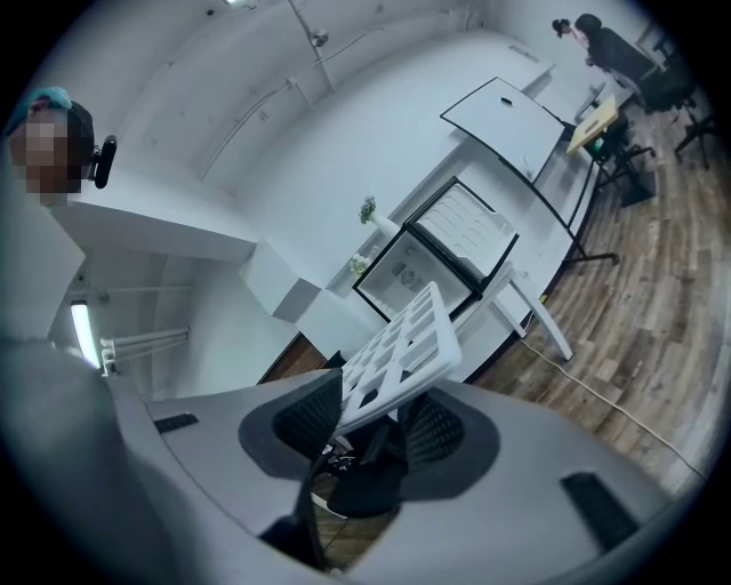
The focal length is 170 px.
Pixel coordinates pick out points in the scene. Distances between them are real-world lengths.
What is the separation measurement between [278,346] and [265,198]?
135.4 cm

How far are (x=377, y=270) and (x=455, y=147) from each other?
1179 millimetres

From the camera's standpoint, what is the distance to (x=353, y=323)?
1216 mm

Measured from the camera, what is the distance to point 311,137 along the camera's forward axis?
1.246m

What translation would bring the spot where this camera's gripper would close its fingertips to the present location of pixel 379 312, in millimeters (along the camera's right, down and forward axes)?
(72, 54, 719)

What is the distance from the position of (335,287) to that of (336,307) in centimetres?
22.6

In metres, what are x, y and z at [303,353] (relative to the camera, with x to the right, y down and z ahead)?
(-0.583, 0.588, 1.494)

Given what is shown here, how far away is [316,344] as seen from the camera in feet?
4.202

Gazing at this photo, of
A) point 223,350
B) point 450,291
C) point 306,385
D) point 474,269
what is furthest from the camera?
point 223,350

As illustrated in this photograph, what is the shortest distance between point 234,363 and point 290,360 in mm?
655

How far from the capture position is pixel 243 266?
123.8 cm

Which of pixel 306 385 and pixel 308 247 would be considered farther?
pixel 308 247

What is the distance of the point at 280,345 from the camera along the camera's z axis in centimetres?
137.4

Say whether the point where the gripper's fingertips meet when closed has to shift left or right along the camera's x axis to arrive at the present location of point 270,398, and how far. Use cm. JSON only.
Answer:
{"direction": "left", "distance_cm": 3.6}

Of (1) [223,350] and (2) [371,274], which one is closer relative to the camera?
(2) [371,274]

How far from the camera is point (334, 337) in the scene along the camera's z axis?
124.8cm

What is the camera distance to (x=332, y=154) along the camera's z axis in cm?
121.7

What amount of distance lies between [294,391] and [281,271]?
4.051ft

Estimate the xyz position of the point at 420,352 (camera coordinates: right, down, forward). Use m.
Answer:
(0.033, 0.037, 0.098)

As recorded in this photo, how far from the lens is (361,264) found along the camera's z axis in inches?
33.93

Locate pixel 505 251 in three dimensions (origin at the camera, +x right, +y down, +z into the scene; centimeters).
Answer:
(60.3, -16.6, 62.0)

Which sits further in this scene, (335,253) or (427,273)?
(335,253)

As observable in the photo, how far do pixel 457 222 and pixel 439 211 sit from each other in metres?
0.093

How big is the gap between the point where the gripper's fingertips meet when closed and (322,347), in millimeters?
1273

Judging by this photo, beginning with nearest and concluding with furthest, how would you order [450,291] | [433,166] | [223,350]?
[450,291] < [433,166] < [223,350]

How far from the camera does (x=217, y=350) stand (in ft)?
4.953

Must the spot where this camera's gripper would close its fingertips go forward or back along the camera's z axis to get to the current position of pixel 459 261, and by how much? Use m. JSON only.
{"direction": "forward", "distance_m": 0.539}
